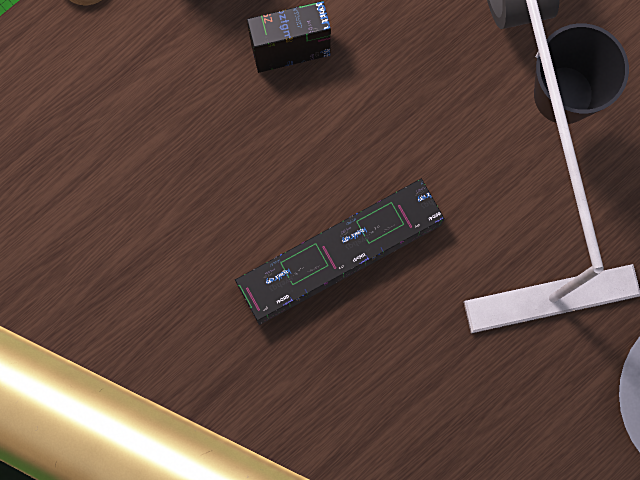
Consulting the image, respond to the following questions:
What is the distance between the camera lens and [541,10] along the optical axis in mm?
1236

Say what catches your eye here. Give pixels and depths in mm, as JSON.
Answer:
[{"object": "cup", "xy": [582, 71], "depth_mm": 1215}]

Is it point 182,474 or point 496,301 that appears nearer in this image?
point 182,474

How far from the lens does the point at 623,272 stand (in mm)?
1299

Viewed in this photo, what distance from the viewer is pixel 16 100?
1336mm

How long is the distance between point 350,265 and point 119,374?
0.774 feet

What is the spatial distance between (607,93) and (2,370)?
656 mm

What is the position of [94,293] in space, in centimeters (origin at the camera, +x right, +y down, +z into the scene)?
(-20.9, 5.0, 130.8)

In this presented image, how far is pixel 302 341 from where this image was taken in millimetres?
1302

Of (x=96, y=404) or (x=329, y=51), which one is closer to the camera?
(x=96, y=404)

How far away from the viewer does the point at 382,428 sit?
50.77 inches

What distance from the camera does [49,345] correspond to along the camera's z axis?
1.301m

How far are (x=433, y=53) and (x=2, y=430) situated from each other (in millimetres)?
770

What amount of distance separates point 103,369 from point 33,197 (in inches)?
6.89

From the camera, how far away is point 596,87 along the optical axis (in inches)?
47.43

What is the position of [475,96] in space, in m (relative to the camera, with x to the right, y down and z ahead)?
(0.147, -0.136, 1.336)

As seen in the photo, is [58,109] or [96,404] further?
[58,109]

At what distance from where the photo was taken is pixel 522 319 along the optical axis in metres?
1.292
